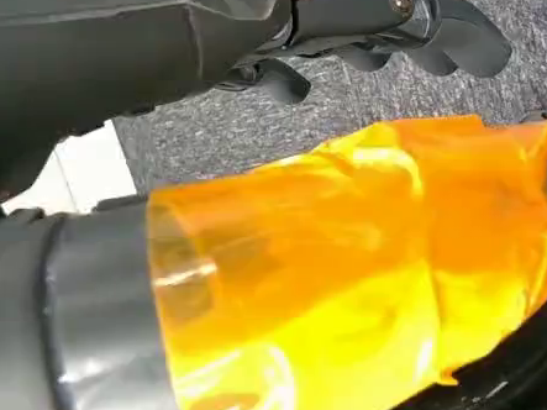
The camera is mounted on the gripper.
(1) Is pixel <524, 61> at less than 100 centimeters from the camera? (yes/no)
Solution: Yes.
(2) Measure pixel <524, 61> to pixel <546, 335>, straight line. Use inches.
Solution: 21.7
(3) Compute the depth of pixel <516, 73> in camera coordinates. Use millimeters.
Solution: 572
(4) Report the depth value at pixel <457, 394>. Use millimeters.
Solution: 90
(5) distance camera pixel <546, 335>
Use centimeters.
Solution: 9.7
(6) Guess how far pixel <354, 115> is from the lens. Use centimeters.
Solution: 75.4
